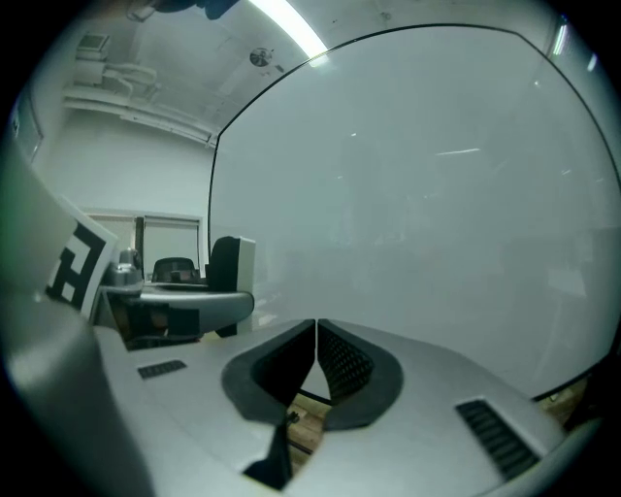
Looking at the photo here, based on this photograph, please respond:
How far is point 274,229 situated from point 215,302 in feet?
0.640

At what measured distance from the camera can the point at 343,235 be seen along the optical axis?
0.674 ft

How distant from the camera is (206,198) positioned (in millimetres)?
1713

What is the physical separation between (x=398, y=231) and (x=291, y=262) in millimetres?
174

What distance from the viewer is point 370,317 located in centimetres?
18.3

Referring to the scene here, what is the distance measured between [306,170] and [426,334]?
308 mm

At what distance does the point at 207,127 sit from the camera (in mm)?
1243

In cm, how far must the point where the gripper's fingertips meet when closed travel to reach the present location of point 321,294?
12.0

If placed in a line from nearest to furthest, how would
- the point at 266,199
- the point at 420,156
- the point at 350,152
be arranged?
the point at 420,156 < the point at 350,152 < the point at 266,199

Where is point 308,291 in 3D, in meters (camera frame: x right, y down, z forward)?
(-0.008, 0.074, 0.235)

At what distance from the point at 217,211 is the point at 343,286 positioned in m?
0.442

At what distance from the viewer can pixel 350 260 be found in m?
0.200

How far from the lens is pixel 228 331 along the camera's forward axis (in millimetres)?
117

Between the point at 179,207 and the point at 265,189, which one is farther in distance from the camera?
the point at 179,207

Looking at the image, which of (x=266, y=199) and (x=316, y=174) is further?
(x=266, y=199)

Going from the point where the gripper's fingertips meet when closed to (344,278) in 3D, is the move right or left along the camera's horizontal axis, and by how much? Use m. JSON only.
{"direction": "right", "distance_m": 0.053}

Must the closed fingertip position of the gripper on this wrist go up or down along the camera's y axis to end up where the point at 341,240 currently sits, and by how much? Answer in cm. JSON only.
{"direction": "up", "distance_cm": 6.2}

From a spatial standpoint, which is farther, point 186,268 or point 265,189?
point 186,268

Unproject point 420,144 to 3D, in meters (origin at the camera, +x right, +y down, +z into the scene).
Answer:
(0.146, -0.139, 0.147)

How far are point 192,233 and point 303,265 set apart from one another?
2.086m

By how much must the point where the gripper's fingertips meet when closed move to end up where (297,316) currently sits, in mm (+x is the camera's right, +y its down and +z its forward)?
(-20, 72, 140)

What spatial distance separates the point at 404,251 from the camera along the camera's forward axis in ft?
0.538

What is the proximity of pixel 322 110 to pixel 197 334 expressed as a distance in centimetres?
37.2

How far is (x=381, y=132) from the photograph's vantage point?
0.567 feet

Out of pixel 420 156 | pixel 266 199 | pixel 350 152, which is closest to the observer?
pixel 420 156

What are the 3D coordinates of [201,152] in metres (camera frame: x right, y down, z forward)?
(-1.584, -1.337, 1.575)

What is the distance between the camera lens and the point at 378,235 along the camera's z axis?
0.181m
